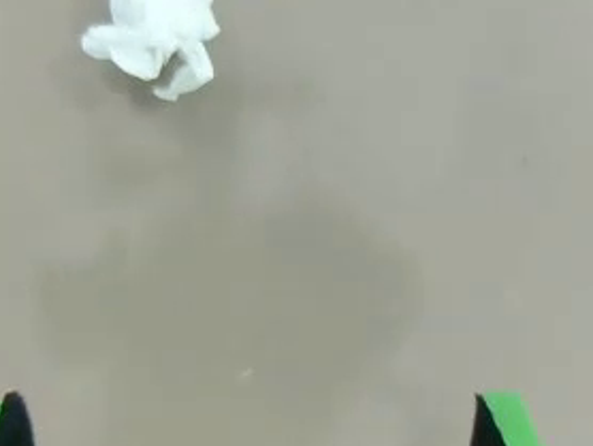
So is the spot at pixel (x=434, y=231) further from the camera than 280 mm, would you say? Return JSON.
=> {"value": true}
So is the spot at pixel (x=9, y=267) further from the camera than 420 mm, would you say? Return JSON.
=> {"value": false}
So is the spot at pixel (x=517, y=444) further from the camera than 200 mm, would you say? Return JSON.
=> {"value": false}
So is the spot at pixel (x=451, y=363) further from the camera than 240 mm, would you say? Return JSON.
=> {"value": true}
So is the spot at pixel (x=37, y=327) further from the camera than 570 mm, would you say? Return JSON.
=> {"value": false}
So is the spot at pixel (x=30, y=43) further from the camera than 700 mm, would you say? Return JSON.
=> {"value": false}
